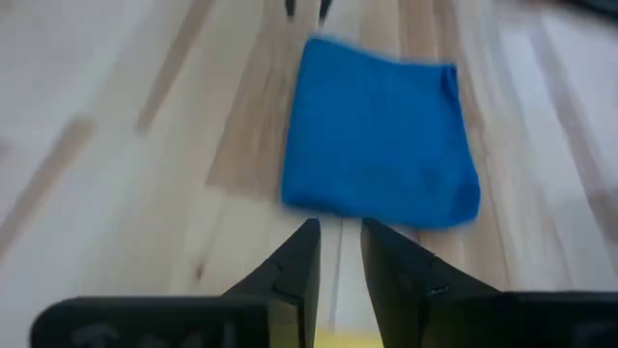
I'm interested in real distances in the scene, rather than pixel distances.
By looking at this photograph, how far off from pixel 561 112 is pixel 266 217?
1.077 feet

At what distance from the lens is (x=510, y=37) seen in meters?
0.377

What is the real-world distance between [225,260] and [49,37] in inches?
7.96

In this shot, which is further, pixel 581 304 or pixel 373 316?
pixel 373 316

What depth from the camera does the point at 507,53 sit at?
35.5 cm

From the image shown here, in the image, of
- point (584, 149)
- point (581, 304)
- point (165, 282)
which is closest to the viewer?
point (581, 304)

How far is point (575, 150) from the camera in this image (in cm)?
29.8

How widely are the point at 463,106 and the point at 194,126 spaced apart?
23.5cm

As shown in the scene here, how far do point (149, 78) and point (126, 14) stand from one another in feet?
0.235

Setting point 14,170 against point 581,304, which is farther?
point 14,170

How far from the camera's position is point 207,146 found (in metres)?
0.204

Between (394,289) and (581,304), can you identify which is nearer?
(581,304)

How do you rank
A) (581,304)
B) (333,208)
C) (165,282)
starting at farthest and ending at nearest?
(333,208) > (165,282) > (581,304)

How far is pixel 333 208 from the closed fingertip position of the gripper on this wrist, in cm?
9.1

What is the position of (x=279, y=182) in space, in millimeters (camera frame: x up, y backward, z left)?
(-3, -203, 20)

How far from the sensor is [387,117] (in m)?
0.251

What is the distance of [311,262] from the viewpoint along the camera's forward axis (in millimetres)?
75

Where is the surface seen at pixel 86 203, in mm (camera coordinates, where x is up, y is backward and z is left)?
(-14, -169, 122)

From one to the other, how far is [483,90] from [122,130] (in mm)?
316

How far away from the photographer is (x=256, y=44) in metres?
0.262

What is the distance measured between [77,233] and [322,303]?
0.133 metres

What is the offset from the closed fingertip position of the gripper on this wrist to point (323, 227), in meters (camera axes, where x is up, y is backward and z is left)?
(-0.013, -0.087, 0.002)

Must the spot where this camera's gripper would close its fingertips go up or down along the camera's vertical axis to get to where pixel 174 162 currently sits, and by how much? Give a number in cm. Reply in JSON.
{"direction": "up", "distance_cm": 2.7}

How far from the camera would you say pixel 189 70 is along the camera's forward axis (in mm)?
232

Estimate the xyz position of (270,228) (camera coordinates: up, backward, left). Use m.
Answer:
(-0.031, -0.187, 0.023)

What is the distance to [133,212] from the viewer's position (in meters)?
0.173

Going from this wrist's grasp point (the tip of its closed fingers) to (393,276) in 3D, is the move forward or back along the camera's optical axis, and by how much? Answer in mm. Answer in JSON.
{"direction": "back", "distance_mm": 31}
